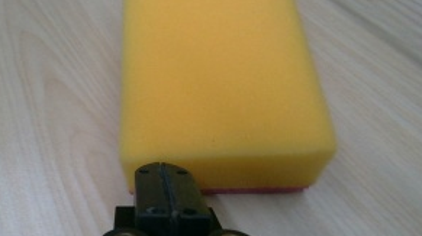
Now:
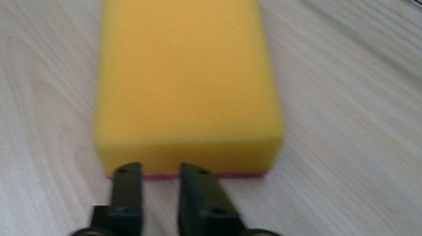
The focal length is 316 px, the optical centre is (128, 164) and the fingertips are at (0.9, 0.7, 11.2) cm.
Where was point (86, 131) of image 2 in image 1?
[99, 133]
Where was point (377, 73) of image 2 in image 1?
[419, 83]
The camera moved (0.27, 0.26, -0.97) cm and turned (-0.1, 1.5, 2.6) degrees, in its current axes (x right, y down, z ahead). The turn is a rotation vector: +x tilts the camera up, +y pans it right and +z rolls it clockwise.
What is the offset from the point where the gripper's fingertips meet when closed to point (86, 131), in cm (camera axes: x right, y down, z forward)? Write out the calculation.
Same point in image 1: (99, 133)
Lens distortion: small
Without the rotation = (99, 133) rotated by (0.1, -1.5, -2.6) degrees = (89, 134)
Parallax in x = 89 - 86 = 3 px, too small to triangulate
Estimated depth ≈ 15.6 cm
Right of the camera = (x - centre x) × depth / focal length = (86 - 128) × 15.6 / 316 = -2.1 cm
Down from the camera = (y - centre y) × depth / focal length = (131 - 164) × 15.6 / 316 = -1.6 cm
From the fingertips = (right, down, depth) - fingertips = (-2.1, -1.6, 15.6) - (0.9, 0.7, 11.2) = (-3.0, -2.3, 4.4) cm
Is that point where the fingertips would close? no
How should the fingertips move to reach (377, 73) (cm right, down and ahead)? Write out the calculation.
Same point in image 1: (419, 83)
Lens distortion: small
Without the rotation = (419, 83) rotated by (0.1, -1.5, -2.6) degrees = (400, 72)
Parallax in x = 400 - 377 = 23 px
Pixels from centre = 400 - 128 = 272 px
Depth = (focal length × move right - pixels from centre × move ahead) / parallax = (316 × 0.27 - 272 × (-0.97)) / 23 = (85.32 - (-263.84)) / 23 = 349.16 / 23 = 15.2 cm
Right of the camera ≈ 12.1 cm
Down from the camera ≈ -4.5 cm
From the fingertips = (right, down, depth) - fingertips = (12.1, -4.5, 15.2) - (0.9, 0.7, 11.2) = (11.2, -5.2, 4.0) cm
Is that point where the fingertips would close? no
